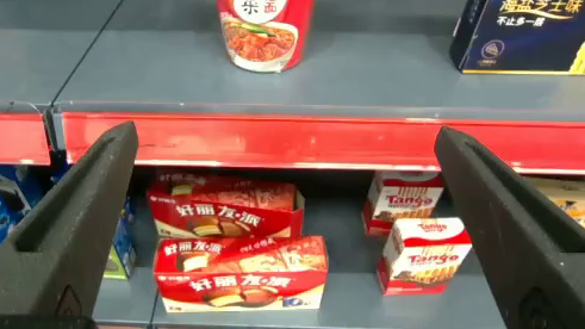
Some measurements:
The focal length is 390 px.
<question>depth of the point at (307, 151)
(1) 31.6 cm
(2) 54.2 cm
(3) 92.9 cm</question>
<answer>1</answer>
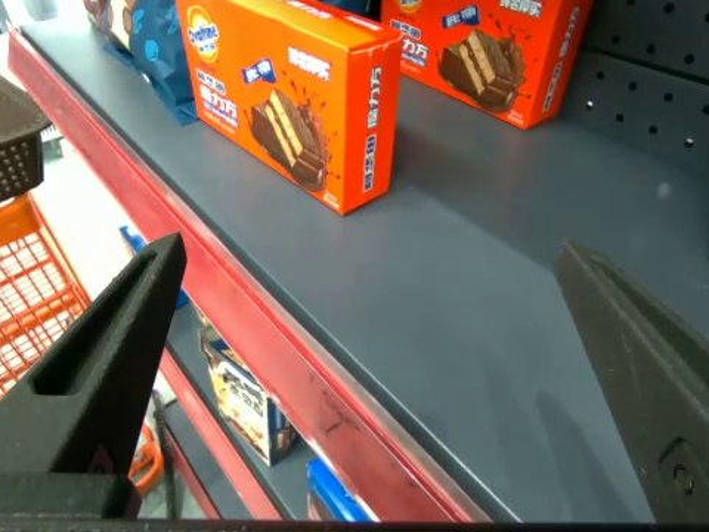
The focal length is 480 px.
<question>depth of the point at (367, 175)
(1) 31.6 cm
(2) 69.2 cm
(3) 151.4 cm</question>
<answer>1</answer>
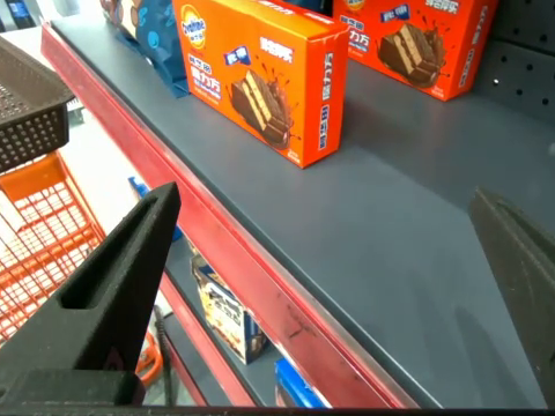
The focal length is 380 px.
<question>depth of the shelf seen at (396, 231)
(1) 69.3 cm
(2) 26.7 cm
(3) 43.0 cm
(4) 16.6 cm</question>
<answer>2</answer>
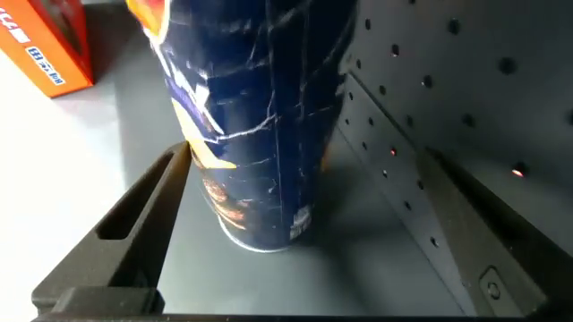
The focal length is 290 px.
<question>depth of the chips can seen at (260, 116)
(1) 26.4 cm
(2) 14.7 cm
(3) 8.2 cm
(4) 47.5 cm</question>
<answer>3</answer>
